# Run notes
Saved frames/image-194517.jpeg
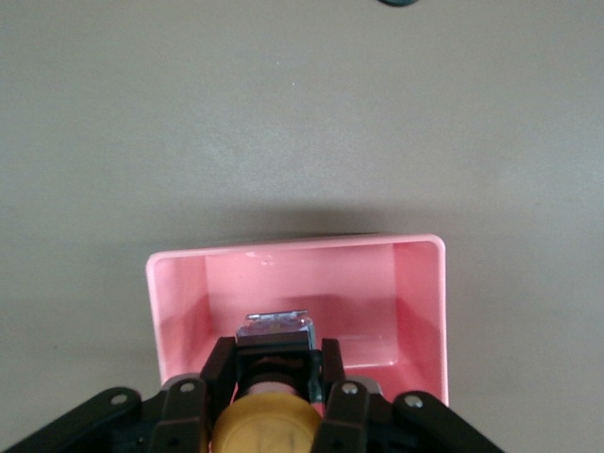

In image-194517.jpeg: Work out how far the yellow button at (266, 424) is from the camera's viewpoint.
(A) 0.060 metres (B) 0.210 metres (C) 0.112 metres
C
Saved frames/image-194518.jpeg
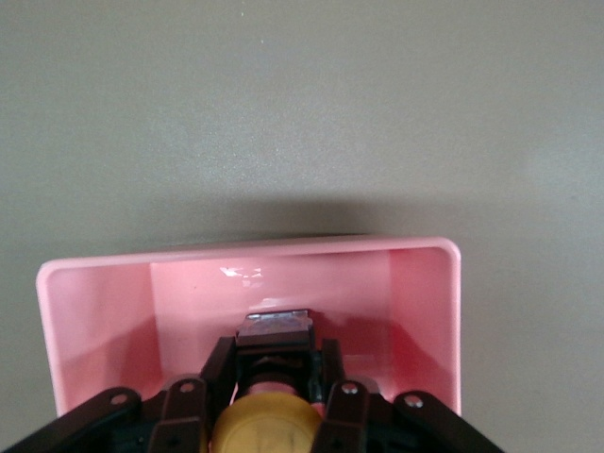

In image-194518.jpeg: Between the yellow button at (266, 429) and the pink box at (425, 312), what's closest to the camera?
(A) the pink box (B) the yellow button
B
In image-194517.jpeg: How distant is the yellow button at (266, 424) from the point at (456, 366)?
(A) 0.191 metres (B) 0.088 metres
A
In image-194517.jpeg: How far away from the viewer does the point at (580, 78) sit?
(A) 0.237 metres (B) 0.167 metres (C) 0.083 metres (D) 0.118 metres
A
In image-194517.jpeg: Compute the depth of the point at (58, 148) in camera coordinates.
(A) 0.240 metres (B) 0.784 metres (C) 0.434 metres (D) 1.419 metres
A
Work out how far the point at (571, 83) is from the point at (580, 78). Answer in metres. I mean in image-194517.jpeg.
0.007 metres
